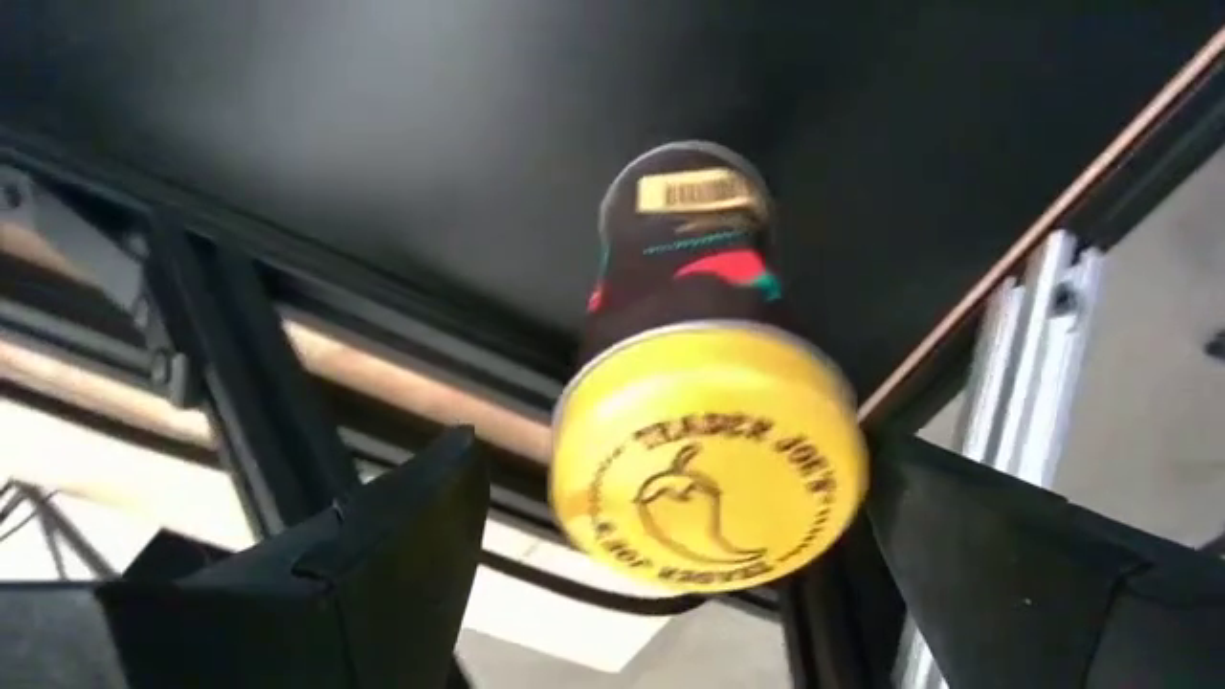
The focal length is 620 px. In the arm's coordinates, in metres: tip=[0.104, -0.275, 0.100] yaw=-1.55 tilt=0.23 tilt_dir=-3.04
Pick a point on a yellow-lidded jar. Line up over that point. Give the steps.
Yellow-lidded jar: at (699, 431)
Where the gripper would land: (675, 458)
Error right in the image ≈ 0.001 m
Error up in the image ≈ 0.018 m
Image right, in the arm's axes = (cos(yaw), sin(yaw)) = (cos(-1.55), sin(-1.55)) = (0.021, -1.000)
Image up, in the arm's axes = (-sin(yaw), cos(yaw)) = (1.000, 0.021)
Move = error right × image right + error up × image up = 0.001 × (0.021, -1.000) + 0.018 × (1.000, 0.021) = (0.018, -0.001) m
Target = tip + move = (0.104, -0.275) + (0.018, -0.001) = (0.122, -0.276) m
Distance to move = √(0.018² + (-0.001)²) = 0.018 m
Lined up before moving (within 0.02 m)? 0.018 < 0.02, so yes
